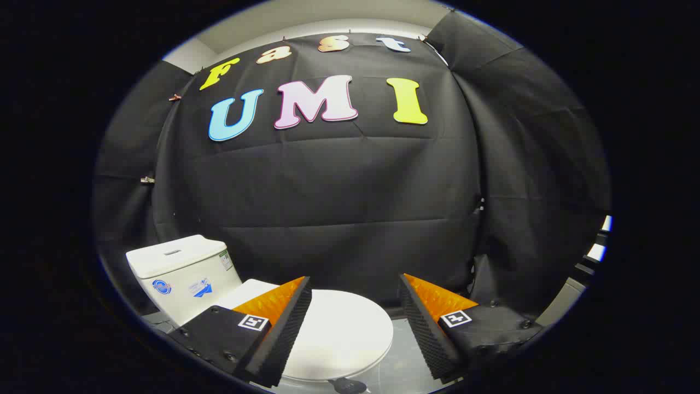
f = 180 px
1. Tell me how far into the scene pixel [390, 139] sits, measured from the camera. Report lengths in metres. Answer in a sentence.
The depth of pixel [390, 139] is 0.714 m.
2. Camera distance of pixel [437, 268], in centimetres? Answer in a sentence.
The estimated depth of pixel [437, 268] from the camera is 79.8 cm.
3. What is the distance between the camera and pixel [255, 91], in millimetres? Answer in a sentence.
In this image, the depth of pixel [255, 91] is roughly 642 mm.
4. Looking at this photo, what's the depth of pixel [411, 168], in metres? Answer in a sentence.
Pixel [411, 168] appears at a camera distance of 0.732 m.
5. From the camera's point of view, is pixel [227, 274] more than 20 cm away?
Yes.
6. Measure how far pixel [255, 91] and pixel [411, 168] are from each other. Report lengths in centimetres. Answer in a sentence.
The estimated distance from pixel [411, 168] to pixel [255, 91] is 93.6 cm.
